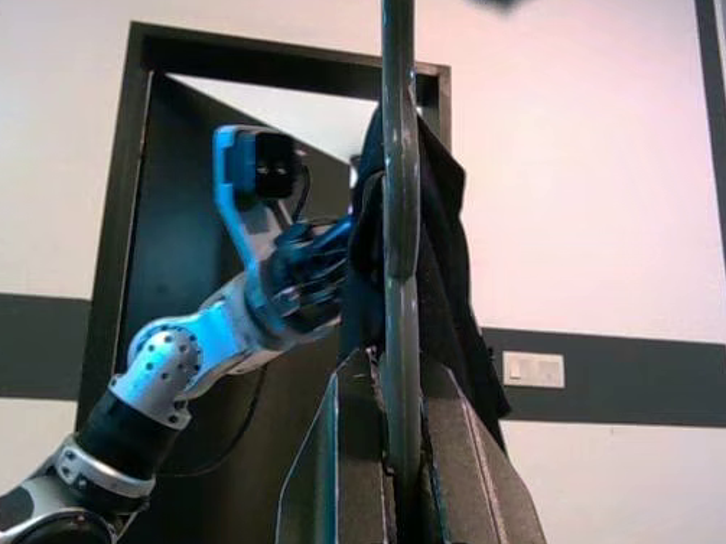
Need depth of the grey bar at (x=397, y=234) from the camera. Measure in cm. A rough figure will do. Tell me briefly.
Maybe 8 cm.
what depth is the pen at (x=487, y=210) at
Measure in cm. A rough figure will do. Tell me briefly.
There isn't a pen in this view.
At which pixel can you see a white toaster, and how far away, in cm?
No white toaster in view, so I can't say.
